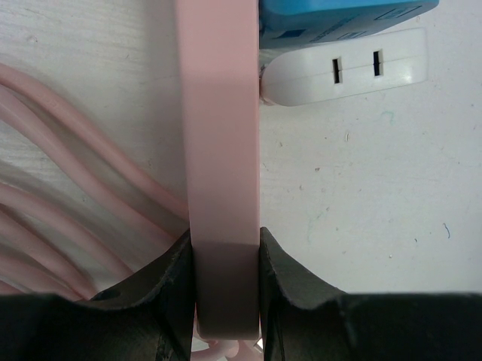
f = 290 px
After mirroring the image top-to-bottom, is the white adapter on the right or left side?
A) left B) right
B
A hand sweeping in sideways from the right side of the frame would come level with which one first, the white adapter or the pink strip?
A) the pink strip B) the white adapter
B
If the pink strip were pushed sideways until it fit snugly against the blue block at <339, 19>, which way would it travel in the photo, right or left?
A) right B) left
A
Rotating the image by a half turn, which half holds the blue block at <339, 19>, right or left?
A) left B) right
A
